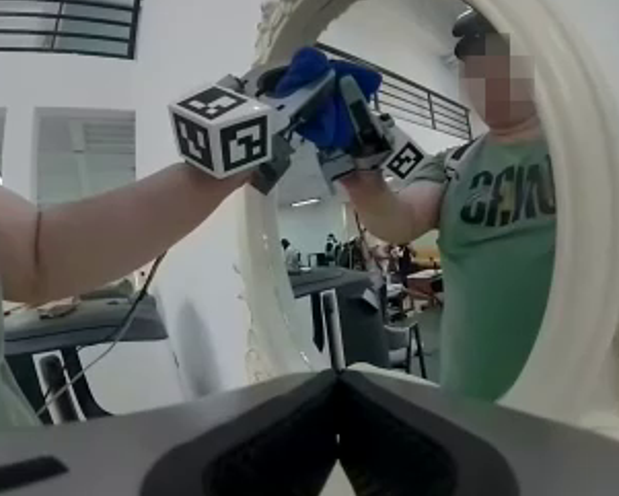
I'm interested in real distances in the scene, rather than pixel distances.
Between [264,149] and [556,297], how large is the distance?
0.948 feet

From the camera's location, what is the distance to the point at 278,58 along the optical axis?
0.43 meters

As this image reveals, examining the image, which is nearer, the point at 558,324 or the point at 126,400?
the point at 558,324

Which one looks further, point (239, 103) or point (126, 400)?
point (126, 400)

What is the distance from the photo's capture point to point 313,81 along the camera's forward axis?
0.33m

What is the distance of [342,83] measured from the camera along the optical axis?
0.35 metres

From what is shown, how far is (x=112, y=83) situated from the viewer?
2.04 meters

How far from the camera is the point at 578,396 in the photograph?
16.0 centimetres

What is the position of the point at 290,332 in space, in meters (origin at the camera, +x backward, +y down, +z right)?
(-0.520, 0.142, -0.032)

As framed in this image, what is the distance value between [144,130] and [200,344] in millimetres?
1336

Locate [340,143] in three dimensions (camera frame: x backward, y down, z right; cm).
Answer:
(-38.9, -13.7, 3.9)

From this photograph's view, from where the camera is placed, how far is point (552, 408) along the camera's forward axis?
176 millimetres

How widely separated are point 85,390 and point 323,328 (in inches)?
29.36

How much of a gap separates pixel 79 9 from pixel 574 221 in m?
3.60

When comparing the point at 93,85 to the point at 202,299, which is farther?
the point at 93,85

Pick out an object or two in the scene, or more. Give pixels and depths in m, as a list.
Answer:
- cloth [319, 126]: 0.381 m

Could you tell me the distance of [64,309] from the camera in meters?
0.79

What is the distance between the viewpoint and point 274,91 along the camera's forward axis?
33.4cm
